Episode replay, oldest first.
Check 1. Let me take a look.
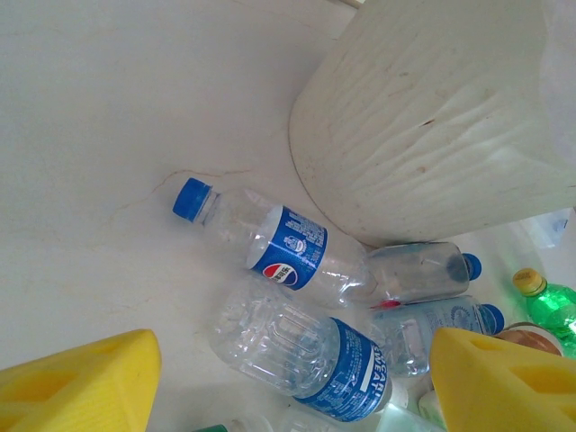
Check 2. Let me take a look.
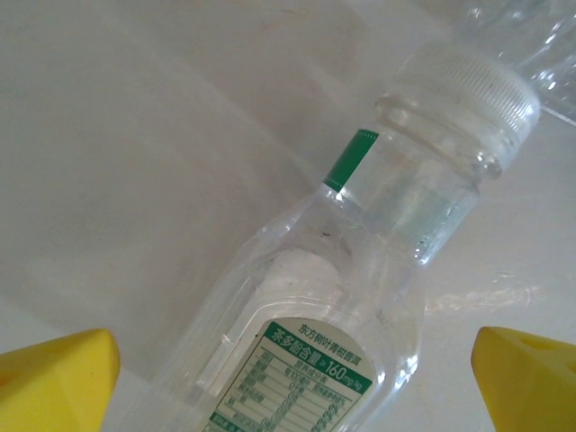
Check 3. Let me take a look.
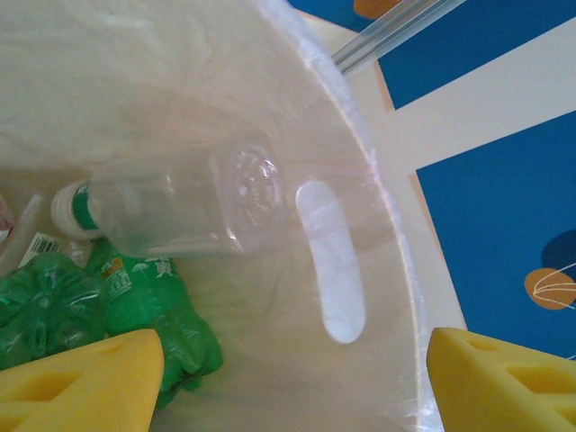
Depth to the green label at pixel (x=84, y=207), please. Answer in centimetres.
23.5 centimeters
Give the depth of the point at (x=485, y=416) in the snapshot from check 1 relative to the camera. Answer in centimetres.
6.9 centimeters
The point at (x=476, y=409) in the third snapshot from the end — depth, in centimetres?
7.2 centimeters
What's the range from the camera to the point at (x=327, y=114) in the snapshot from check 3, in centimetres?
17.2 centimeters
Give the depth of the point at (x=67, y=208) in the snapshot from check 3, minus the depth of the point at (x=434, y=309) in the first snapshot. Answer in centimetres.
-7.2 centimeters
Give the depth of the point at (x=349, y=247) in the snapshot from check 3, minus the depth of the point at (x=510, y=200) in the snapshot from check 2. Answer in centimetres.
5.4 centimeters
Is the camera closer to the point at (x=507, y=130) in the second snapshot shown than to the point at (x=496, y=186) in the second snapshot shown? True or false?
true
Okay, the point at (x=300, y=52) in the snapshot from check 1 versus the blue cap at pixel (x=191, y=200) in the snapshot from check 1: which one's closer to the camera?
the blue cap at pixel (x=191, y=200) in the snapshot from check 1
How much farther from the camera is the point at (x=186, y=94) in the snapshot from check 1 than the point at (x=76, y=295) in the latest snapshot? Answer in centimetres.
14.0 centimeters
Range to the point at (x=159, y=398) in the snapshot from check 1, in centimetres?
23.3 centimeters
